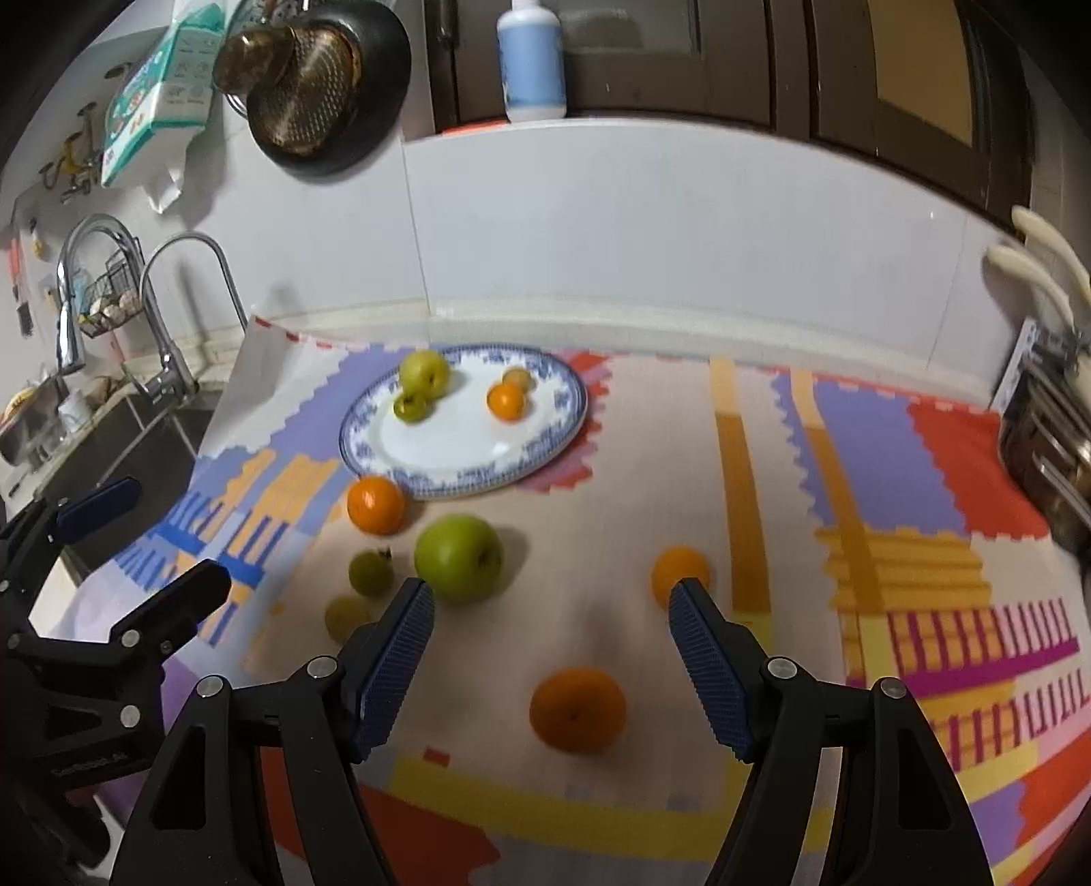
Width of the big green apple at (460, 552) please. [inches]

1.9

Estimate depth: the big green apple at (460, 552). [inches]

8.1

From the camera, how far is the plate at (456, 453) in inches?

12.7

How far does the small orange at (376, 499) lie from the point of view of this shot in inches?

9.8

